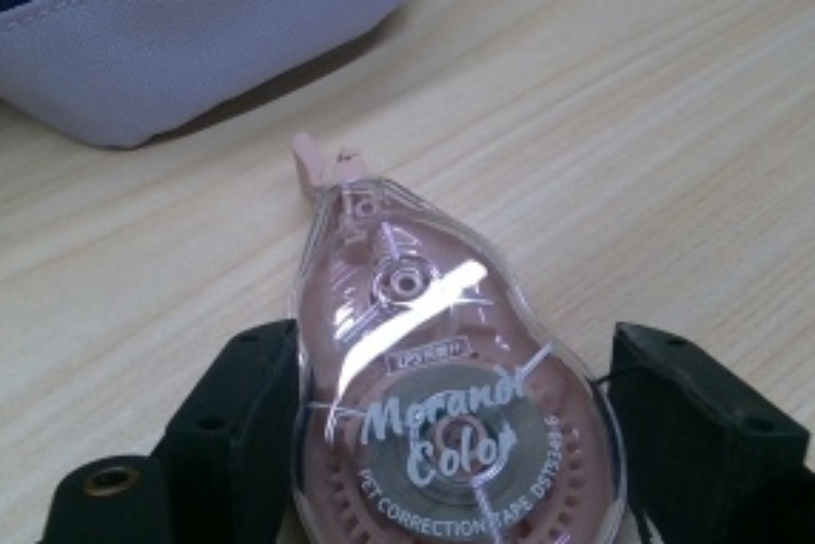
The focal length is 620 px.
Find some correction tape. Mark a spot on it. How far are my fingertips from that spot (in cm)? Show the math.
Where the fingertips would meet: pixel (457, 380), depth ≈ 11.4 cm
Correction tape: pixel (460, 459), depth ≈ 7.9 cm
Ahead = object depth − fingertip depth = 7.9 − 11.4 = -3.5 cm
Right of the fingertips ≈ -0.3 cm
Down from the fingertips ≈ 0.8 cm
Total distance = √(ahead² + right² + down²) = √((-3.5)² + (-0.3)² + 0.8²) = 3.6 cm
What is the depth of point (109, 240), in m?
0.13
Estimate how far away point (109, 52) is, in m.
0.12
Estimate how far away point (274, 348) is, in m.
0.09
